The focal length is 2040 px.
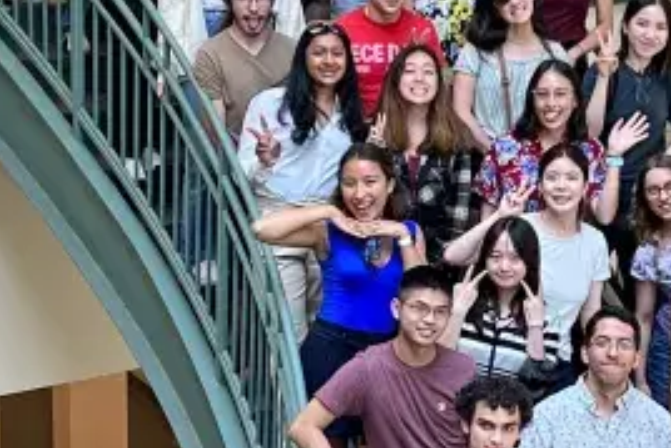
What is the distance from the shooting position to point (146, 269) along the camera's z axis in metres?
8.34

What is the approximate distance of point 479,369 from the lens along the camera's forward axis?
6.95m

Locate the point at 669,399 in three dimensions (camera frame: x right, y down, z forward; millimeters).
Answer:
(1235, 647, 7467)

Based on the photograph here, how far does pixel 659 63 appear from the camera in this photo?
27.2 feet

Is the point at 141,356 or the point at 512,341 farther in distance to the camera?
the point at 141,356

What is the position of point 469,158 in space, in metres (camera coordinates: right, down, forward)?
(0.51, -0.25, 7.74)

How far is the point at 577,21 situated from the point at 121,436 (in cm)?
848

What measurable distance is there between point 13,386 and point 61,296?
20.1 inches

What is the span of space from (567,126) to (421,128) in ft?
1.90

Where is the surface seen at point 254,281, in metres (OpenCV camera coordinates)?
(-0.29, 0.21, 7.33)

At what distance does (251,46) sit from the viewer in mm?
8050

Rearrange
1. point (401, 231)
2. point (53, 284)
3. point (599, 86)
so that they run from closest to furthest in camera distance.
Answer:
point (401, 231) < point (599, 86) < point (53, 284)

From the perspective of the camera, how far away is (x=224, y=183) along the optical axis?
24.6 ft

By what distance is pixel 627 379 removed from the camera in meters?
6.55

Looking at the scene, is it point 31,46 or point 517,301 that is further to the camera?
point 31,46

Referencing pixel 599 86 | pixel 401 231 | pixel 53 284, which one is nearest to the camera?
pixel 401 231

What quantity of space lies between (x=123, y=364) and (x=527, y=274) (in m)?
4.29

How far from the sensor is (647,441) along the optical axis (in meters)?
6.55

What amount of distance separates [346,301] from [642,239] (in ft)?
4.06

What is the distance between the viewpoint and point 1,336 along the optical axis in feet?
33.4

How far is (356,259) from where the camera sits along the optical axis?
23.0 ft

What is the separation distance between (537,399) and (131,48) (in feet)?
7.22
